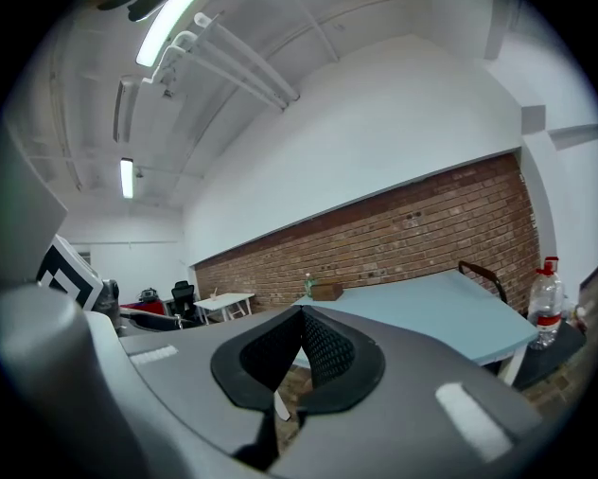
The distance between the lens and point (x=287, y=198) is 4.2ft.
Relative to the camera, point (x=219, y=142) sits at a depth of 6.1ft.
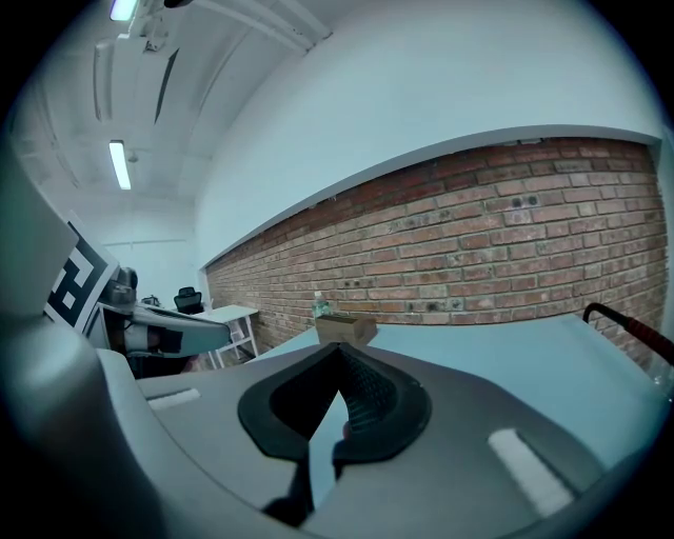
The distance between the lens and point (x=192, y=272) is 9.1ft.
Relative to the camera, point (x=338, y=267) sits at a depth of 2.7ft.
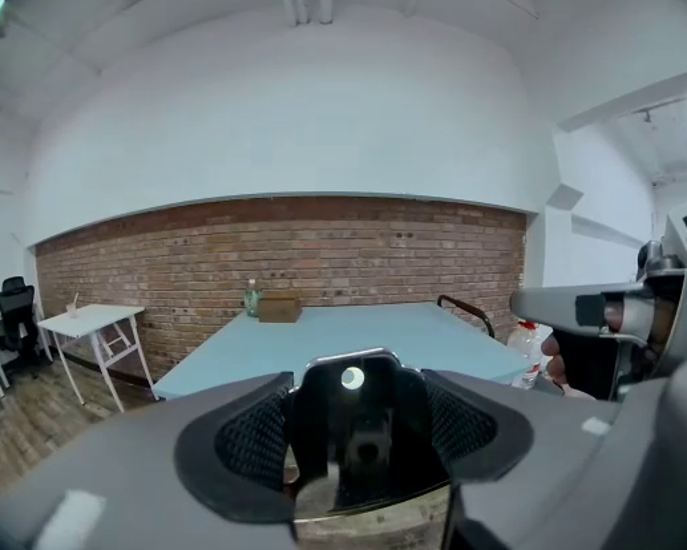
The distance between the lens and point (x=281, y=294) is 3.9ft.
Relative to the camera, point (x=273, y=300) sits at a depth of 3.1ft.
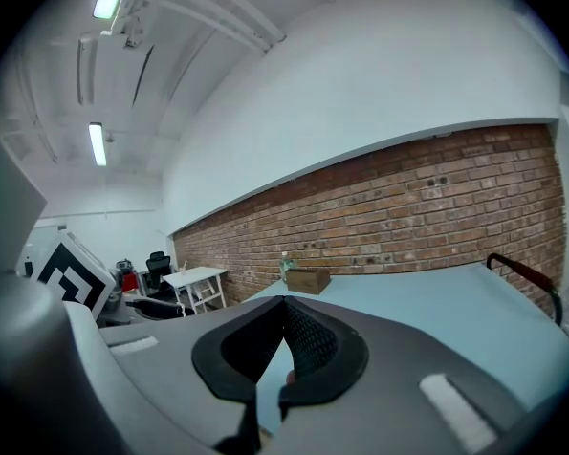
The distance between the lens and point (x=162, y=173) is 10.2ft.
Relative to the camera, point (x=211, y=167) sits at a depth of 4.4ft.
